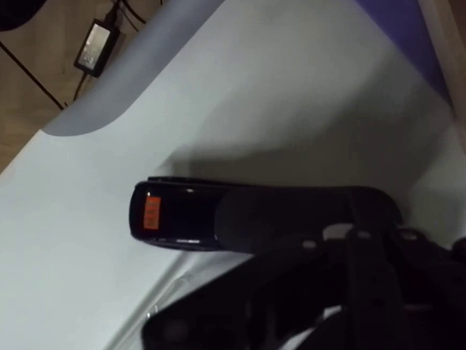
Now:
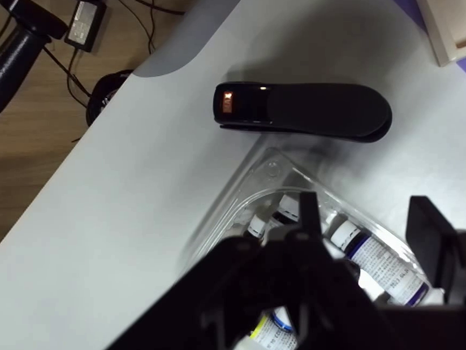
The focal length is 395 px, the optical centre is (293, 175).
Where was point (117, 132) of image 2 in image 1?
[12, 208]
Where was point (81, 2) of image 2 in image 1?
[95, 26]
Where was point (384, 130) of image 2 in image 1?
hidden
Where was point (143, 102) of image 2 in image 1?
[49, 170]
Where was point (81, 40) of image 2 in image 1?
[90, 65]
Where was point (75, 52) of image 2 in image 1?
[83, 77]
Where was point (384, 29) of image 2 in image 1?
[387, 95]
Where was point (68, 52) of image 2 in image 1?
[77, 76]
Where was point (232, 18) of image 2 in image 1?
[175, 66]
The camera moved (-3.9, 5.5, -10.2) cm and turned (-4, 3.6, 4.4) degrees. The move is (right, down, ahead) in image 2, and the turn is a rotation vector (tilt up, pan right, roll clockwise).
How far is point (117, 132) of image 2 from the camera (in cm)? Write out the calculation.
Match in image 1: (12, 208)
Lens distortion: small
With the camera's turn undone = (12, 208) rotated by (4, -3.6, -4.4) degrees = (-23, 205)
Disparity in x = -23 - 117 = -140 px
Pixels from centre = -23 - 293 = -316 px
Depth = (focal length * move right - pixels from centre * move ahead) / disparity = (395 * (-3.9) - (-316) * (-10.2)) / (-140) = (-1540.5 - 3223.2) / (-140) = -4763.7 / (-140) = 34.0 cm
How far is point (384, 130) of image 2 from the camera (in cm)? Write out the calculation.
Match in image 1: hidden, so can't triangulate
Estimated depth ≈ 27.4 cm
